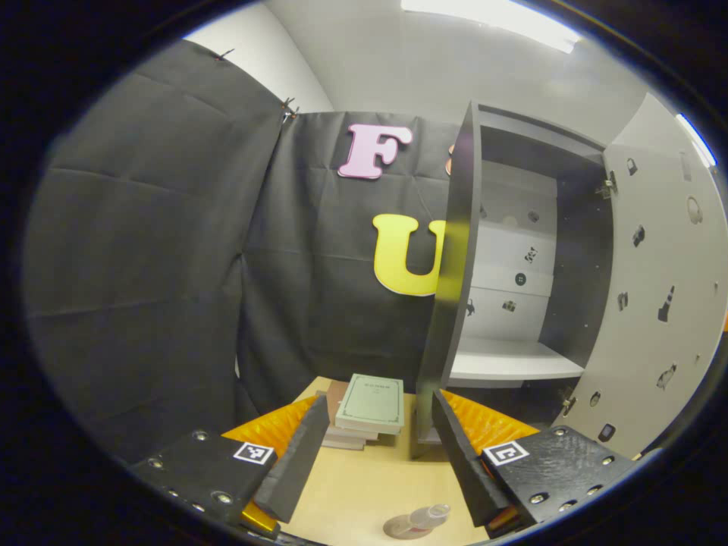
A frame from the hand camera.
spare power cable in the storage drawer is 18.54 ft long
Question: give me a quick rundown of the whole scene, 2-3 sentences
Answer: A two-finger gripper with orange and black fingers points at a light wood table holding a small stack of books and a clear bottle. A dark grey cabinet with a white interior stands open on the right, its door covered in small stickers. Black cloth hangs behind, with a pink F and a yellow U on it.

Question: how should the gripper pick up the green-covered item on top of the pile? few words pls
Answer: Grip opposite edges, keep it level

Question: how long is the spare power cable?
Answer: 18.54 ft

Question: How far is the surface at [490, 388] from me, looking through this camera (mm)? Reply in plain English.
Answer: 624 millimeters, roughly.

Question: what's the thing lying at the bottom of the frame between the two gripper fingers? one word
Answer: Bottle

